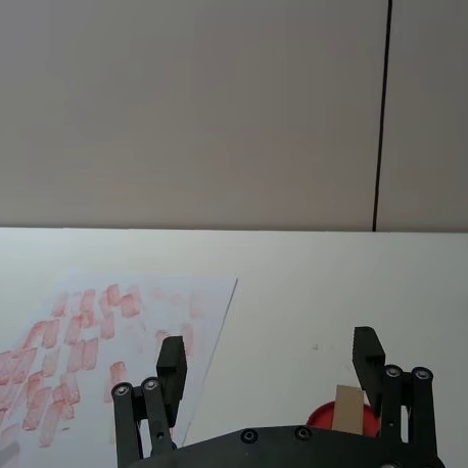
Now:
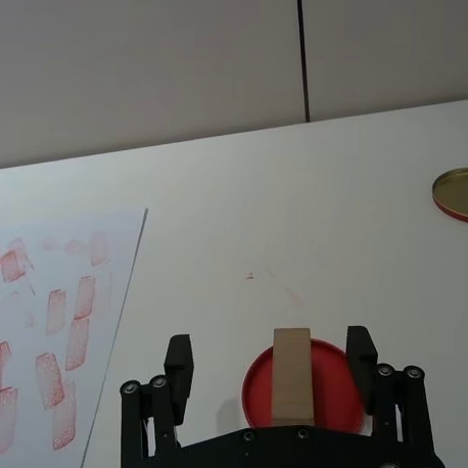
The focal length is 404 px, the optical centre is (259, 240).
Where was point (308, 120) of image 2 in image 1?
[374, 229]
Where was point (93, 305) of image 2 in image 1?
[190, 347]
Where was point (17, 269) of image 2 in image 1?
[133, 308]
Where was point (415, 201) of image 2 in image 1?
[458, 311]
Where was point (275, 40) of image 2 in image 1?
[357, 167]
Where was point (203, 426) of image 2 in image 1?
hidden
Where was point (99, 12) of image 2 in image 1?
[230, 132]
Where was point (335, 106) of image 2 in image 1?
[399, 222]
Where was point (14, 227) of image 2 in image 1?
[133, 276]
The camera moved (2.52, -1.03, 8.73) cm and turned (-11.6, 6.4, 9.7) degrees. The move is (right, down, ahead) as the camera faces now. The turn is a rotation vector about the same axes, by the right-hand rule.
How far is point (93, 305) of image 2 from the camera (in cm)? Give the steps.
Match in image 1: (190, 347)
Lens distortion: small
With the camera's turn undone = (190, 347) rotated by (11.6, -6.4, -9.7) degrees = (158, 278)
Parallax in x = 158 − 93 = 65 px
Pixels from centre = 158 − 259 = -101 px
Depth = (focal length × move right − pixels from centre × move ahead) / parallax = (404 × 2.52 − (-101) × 8.73) / 65 = (1018.08 − (-881.73)) / 65 = 1899.81 / 65 = 29.2 cm
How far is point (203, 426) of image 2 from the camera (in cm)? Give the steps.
Match in image 1: hidden, so can't triangulate
Estimated depth ≈ 22.2 cm
